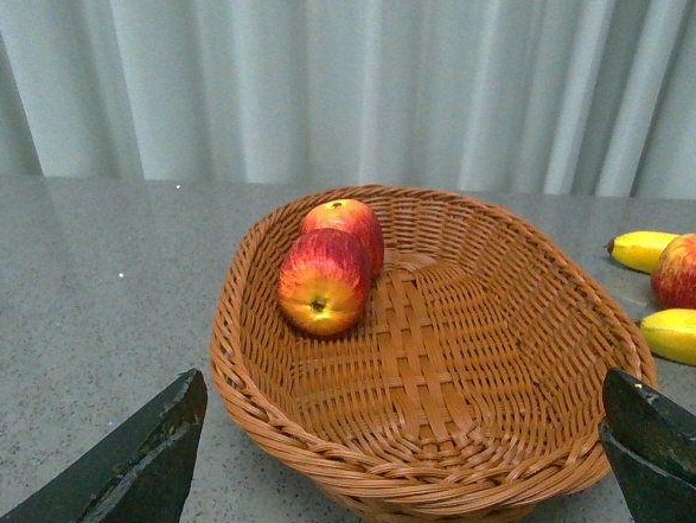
<question>How far from the camera would you say pixel 525,199 is (inches)? Leave out the unit.</question>
<answer>25.2</answer>
<question>How far from the camera would you say pixel 518,148 is (inches)? Leave out the unit.</question>
<answer>26.4</answer>
<question>How far from the camera would you say pixel 432,164 is (inches)? Leave out the unit.</question>
<answer>27.4</answer>
<question>How far from the camera would you say pixel 20,14 is (inches)? Leave out the unit.</question>
<answer>23.5</answer>
<question>How far from the camera would you say pixel 553,460 is (inches)? Leave out the unit.</question>
<answer>6.9</answer>
<question>How far from the camera would you say pixel 289,457 is (inches)? Leave out the unit.</question>
<answer>7.1</answer>
